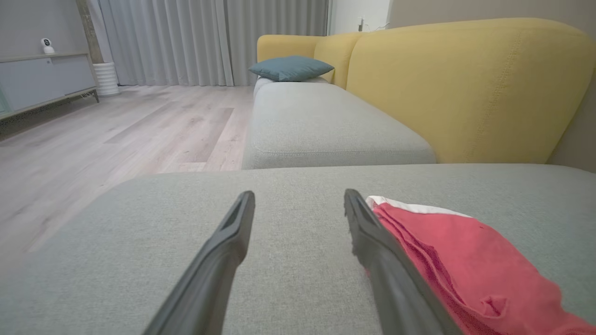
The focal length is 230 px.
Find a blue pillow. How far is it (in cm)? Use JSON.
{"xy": [294, 68], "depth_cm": 156.4}
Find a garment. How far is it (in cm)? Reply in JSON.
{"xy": [460, 268], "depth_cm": 16.8}
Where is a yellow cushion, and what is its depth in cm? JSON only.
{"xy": [481, 82], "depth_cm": 55.2}
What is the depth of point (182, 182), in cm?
38.5
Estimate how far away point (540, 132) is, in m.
0.57
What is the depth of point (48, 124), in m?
1.70
